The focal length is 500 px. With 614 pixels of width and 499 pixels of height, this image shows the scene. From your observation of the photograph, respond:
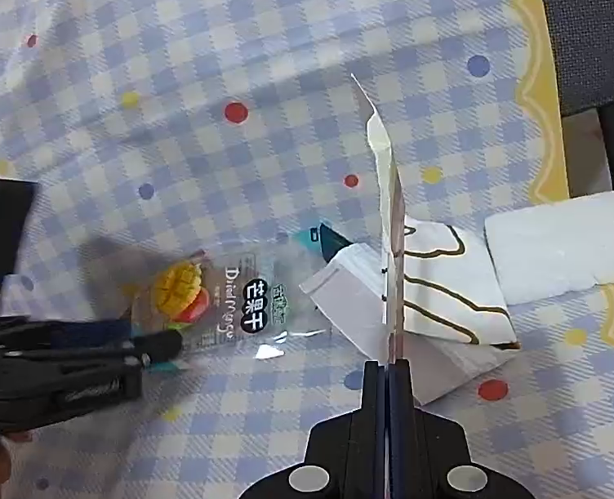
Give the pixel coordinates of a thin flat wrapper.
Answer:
(388, 203)

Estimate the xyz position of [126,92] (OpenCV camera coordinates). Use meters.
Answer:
(-0.125, -0.104, 0.313)

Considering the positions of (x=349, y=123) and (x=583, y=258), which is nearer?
(x=583, y=258)

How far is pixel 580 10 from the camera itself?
26.5cm

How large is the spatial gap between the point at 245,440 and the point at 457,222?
20.8cm

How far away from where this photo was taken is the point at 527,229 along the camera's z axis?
11.66 inches

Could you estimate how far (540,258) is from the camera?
0.28 m

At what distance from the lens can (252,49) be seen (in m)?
0.30

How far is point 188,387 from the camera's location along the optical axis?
287 mm

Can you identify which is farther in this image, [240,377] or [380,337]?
[240,377]

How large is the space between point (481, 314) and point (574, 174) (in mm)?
170

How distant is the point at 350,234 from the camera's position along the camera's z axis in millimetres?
359

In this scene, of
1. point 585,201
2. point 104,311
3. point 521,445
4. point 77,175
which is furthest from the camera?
point 104,311

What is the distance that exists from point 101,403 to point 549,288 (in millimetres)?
247

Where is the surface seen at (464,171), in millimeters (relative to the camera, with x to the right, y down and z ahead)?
(107, -54, 330)

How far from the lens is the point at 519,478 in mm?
184

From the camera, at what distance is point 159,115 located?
32.0 cm

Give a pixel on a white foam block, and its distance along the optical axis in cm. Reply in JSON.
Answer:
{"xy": [574, 244], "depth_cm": 27.0}

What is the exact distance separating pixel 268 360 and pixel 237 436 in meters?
0.06
